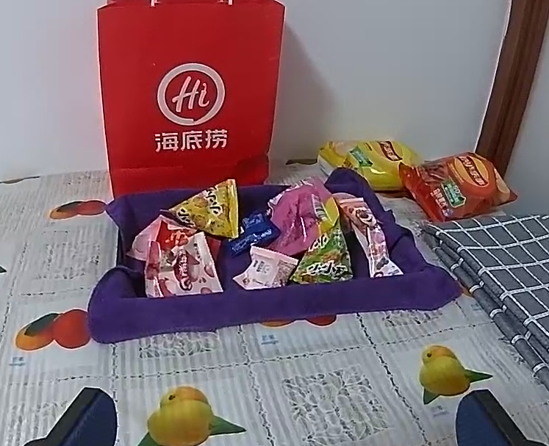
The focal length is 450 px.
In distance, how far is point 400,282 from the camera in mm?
451

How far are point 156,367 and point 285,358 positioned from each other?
117mm

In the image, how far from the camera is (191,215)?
0.511m

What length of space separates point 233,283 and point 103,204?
252 mm

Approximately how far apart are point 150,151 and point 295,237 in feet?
0.751

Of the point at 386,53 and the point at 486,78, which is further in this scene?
the point at 486,78

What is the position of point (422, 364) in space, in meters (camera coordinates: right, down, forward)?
(0.140, 0.132, 0.396)

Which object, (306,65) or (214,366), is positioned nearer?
(214,366)

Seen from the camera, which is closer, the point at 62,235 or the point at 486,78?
the point at 62,235

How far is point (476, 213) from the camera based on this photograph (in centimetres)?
64.5

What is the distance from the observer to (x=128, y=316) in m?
0.391

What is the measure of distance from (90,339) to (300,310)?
0.205 metres

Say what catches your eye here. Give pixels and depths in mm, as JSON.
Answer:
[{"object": "orange-red chip bag", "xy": [456, 185], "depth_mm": 632}, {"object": "yellow chip bag", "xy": [368, 156], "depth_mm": 680}, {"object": "red paper bag", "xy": [192, 97], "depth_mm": 546}, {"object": "purple cloth tray", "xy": [265, 307], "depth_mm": 424}]

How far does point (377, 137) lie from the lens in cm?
79.1

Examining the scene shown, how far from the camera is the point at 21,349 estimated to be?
37.0cm

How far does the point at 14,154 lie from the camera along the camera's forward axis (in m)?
0.629

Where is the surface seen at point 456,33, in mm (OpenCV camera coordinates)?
(314, -341, 703)

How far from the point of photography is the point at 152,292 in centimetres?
43.4
